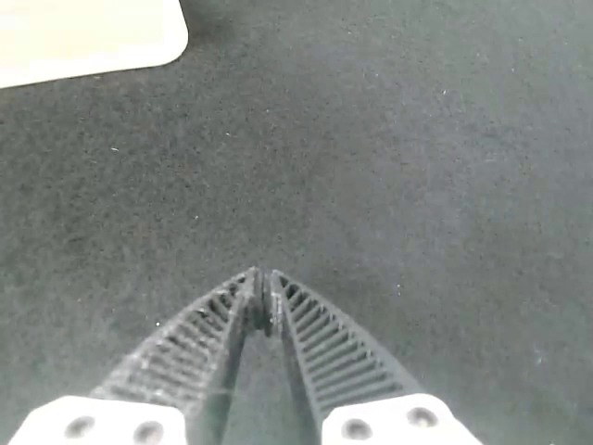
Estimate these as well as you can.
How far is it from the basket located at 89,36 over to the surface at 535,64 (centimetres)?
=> roughly 23.3 centimetres
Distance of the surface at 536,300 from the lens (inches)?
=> roughly 7.3 inches
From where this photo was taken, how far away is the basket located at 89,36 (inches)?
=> roughly 8.0 inches
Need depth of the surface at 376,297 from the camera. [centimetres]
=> roughly 17.9 centimetres
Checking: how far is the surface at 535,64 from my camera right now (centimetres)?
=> roughly 23.3 centimetres
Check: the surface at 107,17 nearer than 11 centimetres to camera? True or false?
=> false
